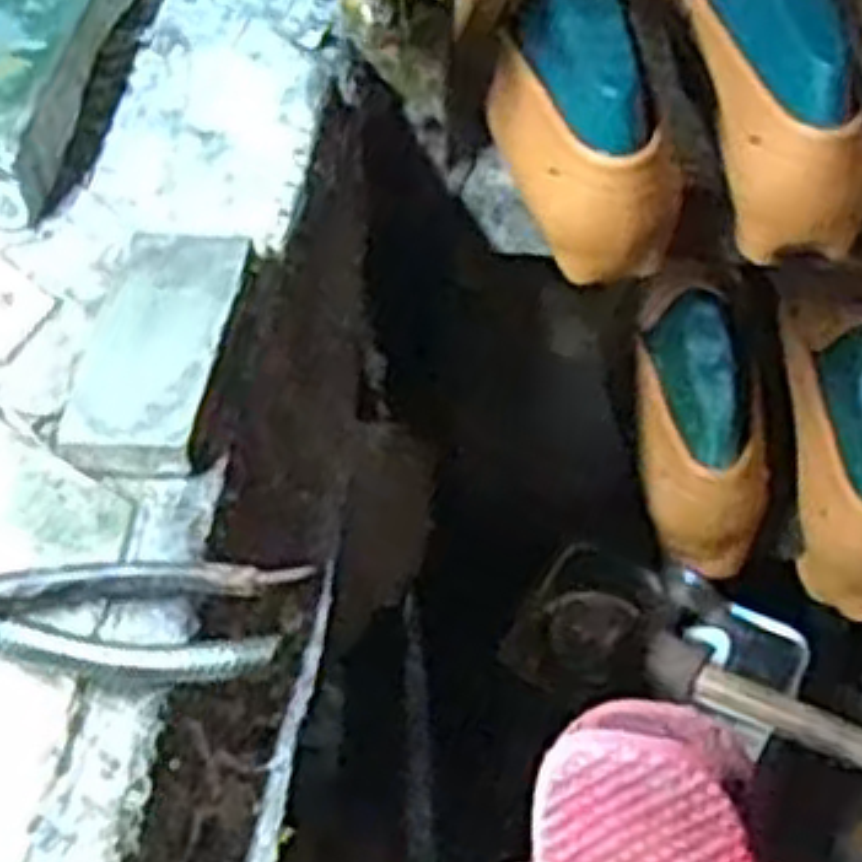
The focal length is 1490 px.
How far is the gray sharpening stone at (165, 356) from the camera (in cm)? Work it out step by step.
Endpoints: (187, 235), (116, 476)
True span ≈ 9.3 cm
Span in pixels = √((187 − 116)² + (476 − 235)²) = 251 px
Depth = focal length × true span ÷ span in pixels = 1490 × 9.3 ÷ 251 = 55.2 cm
